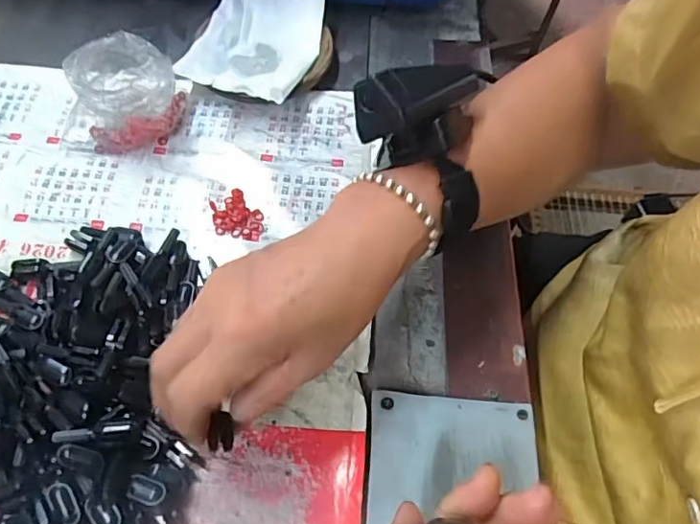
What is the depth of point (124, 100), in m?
0.380
